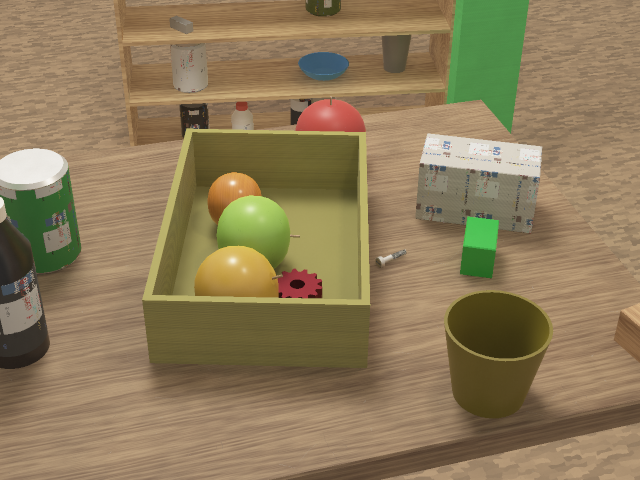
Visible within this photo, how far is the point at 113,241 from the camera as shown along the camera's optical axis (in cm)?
108.8

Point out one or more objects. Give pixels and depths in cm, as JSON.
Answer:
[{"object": "box", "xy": [478, 181], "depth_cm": 108.1}, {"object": "cup", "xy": [495, 337], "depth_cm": 91.6}]

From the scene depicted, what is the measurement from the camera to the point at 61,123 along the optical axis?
2.737 m

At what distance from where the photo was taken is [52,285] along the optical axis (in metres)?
1.026

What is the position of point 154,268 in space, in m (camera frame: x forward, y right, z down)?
(0.928, -0.151, 0.026)

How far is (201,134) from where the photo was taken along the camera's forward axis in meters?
1.129

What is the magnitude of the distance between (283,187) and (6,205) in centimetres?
31.8

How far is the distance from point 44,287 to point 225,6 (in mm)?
1663

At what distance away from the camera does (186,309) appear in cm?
89.7

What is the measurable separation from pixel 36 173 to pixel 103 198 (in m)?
0.167

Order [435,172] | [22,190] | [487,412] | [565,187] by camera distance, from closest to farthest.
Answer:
[487,412], [22,190], [435,172], [565,187]

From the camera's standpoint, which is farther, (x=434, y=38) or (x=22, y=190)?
(x=434, y=38)

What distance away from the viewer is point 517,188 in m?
1.076

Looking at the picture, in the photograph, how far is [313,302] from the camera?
891mm

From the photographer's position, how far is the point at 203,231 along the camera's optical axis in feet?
3.605

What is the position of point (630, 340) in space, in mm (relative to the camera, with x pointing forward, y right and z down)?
(945, 289, 93)

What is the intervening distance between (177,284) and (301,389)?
0.193 m

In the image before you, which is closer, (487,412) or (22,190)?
(487,412)
